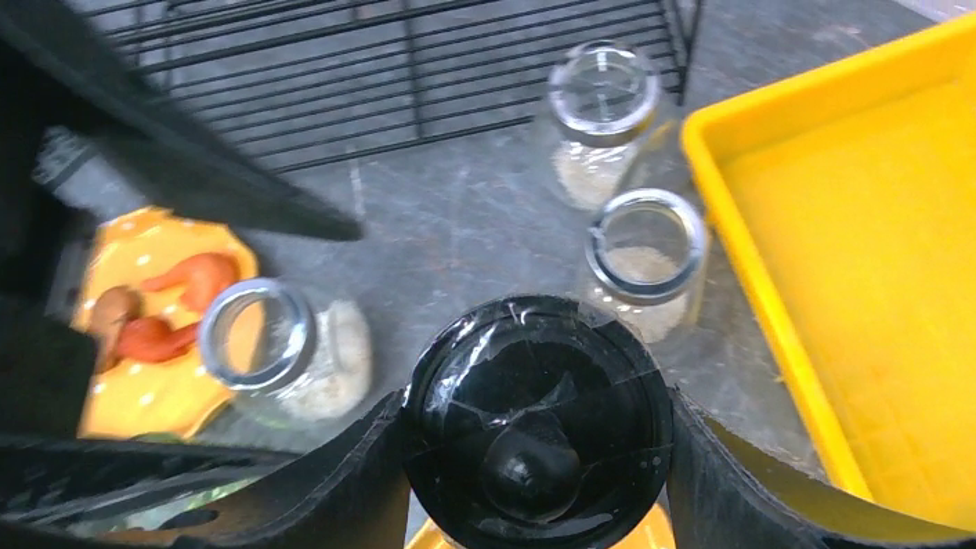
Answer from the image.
1. Someone sharing the camera's viewpoint is told to glance toward the yellow tray at x=917, y=183. With 12 o'clock straight ahead, should they glance nearer 3 o'clock or 9 o'clock?
3 o'clock.
2. Which side edge, right or left, would the yellow tray at x=917, y=183 leave the frame through if it took the shortest horizontal path out?
Right.
